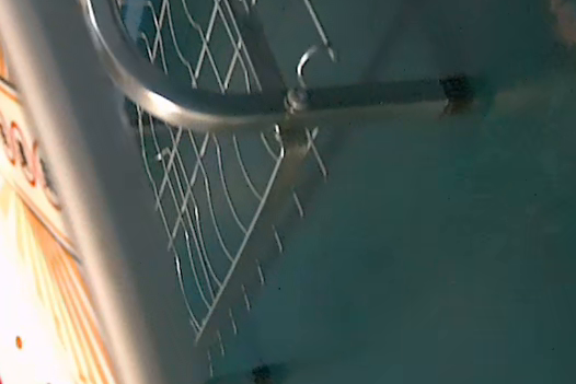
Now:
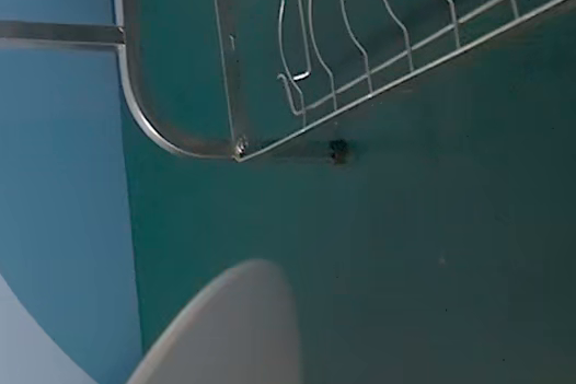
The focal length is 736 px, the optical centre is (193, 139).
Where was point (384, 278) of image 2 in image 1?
out of view
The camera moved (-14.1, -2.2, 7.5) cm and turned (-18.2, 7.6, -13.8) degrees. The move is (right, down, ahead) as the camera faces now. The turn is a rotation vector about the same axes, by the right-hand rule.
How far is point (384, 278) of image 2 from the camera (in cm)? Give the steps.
In image 1: out of view, so can't triangulate
Depth ≈ 46.0 cm
